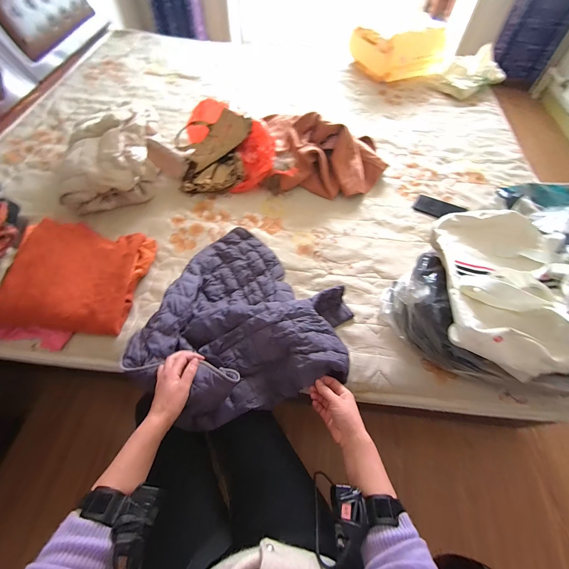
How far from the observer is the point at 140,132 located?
3.064 ft

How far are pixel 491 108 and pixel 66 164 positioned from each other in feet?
5.68

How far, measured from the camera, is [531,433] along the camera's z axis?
1.01 metres

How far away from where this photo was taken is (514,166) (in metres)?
1.11

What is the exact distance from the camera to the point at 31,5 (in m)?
1.35

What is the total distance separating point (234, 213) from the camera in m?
0.98

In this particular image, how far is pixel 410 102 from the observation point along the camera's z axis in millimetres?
1394

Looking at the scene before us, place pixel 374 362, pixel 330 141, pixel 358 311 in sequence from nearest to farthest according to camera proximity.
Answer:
pixel 374 362 → pixel 358 311 → pixel 330 141

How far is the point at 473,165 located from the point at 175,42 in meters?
1.88

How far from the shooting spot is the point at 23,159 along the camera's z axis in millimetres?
1121

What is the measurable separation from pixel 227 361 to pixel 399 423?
0.76m

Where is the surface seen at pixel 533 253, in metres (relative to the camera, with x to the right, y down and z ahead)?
(0.505, -0.062, 0.594)

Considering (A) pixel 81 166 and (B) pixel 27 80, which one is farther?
(B) pixel 27 80

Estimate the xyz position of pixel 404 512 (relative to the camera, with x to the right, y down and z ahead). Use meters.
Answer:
(0.169, 0.323, 0.415)

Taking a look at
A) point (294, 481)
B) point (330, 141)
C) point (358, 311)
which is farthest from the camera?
point (330, 141)

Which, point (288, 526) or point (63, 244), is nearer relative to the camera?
point (288, 526)

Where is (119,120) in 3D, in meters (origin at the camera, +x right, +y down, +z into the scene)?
(-0.514, -0.511, 0.911)

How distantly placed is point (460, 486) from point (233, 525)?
83.7 cm

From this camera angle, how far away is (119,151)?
0.87 meters

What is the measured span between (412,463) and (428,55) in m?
1.77

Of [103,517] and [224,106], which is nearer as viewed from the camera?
[103,517]

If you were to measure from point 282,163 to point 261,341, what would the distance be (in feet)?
2.17

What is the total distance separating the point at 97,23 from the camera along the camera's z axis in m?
2.01
